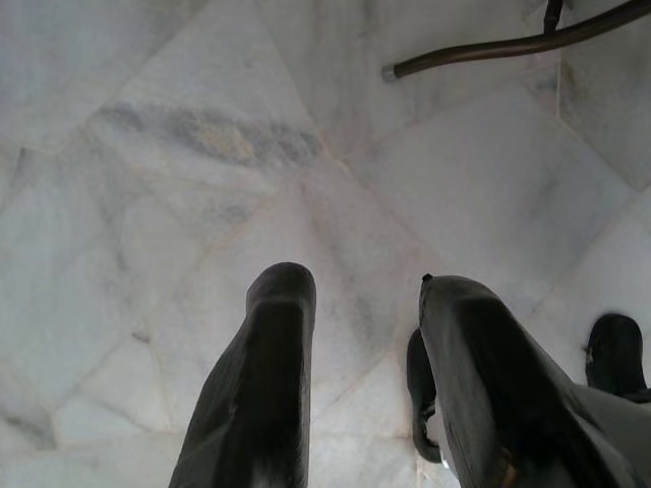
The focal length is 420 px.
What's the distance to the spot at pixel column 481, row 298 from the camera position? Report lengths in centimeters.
Its depth is about 7.7 centimeters.

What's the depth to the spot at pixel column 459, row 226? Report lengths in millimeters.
It's roughly 660 millimeters from the lens.

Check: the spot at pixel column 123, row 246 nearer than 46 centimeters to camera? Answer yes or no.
no

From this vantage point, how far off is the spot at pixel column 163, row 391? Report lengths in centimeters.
Depth: 72.0 centimeters.

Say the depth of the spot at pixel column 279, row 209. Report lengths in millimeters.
Its depth is about 694 millimeters.

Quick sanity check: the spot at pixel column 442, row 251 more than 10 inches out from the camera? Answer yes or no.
yes

